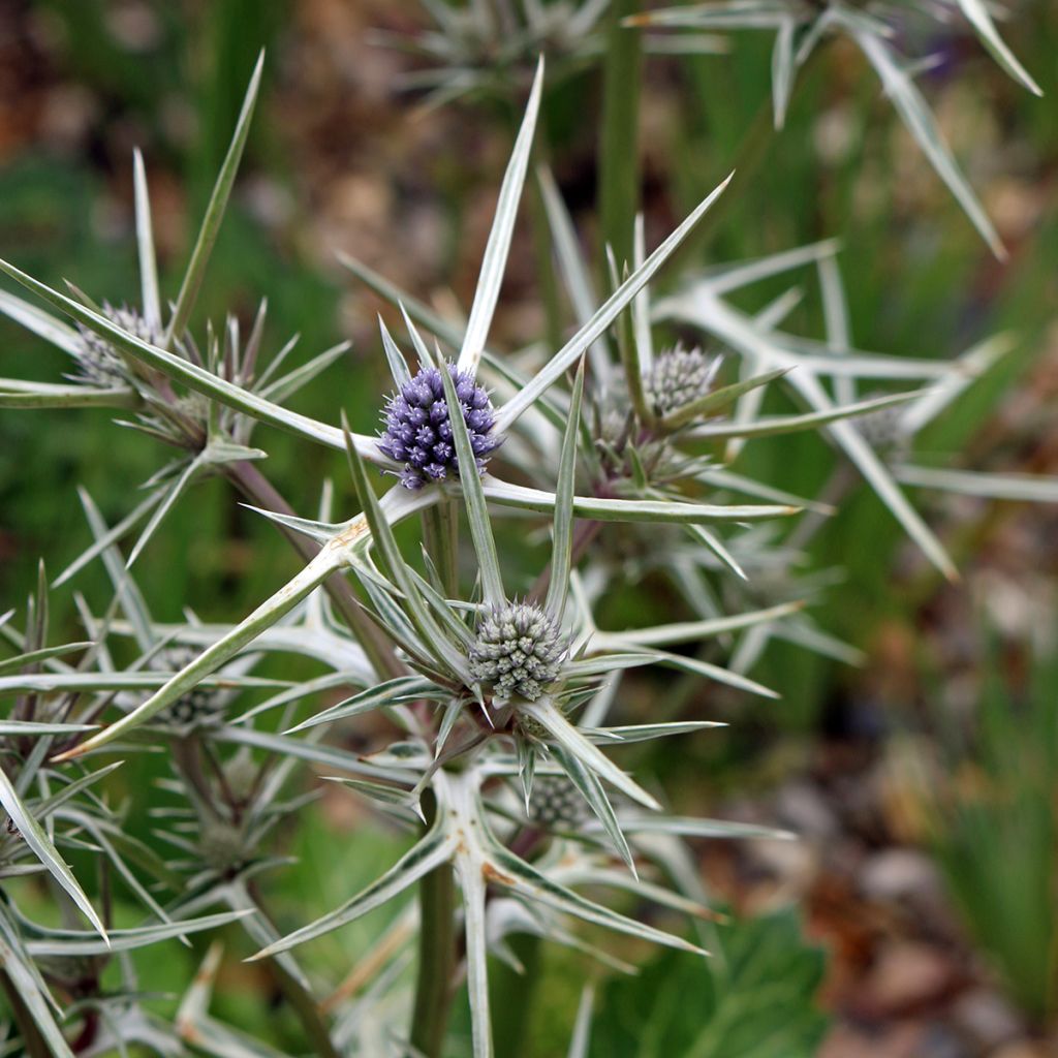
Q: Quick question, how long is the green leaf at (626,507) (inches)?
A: 1.2 inches
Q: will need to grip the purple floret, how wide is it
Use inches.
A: 0.5 inches
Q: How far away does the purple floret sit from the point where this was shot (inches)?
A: 7.5 inches
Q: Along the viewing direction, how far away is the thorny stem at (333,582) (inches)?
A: 8.2 inches
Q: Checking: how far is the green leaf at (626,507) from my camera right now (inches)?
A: 7.1 inches
